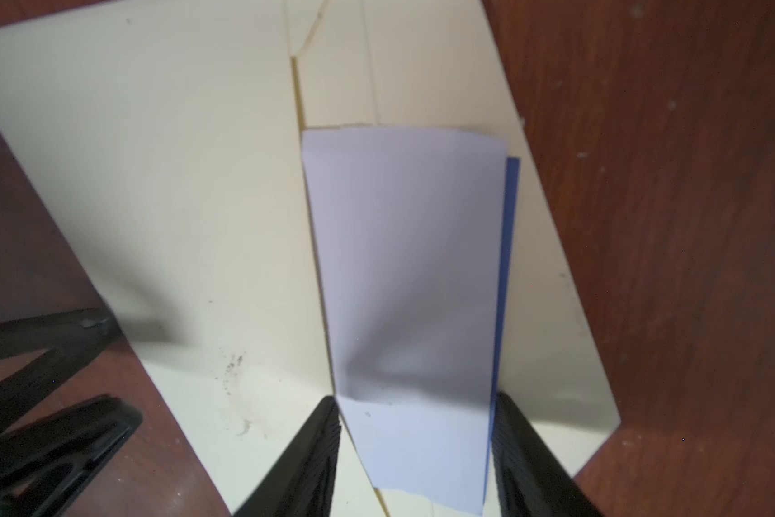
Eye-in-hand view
In the tool frame, the up-or-down offset from the tool line to the folded white letter at (405,256) is 1.9 inches up.
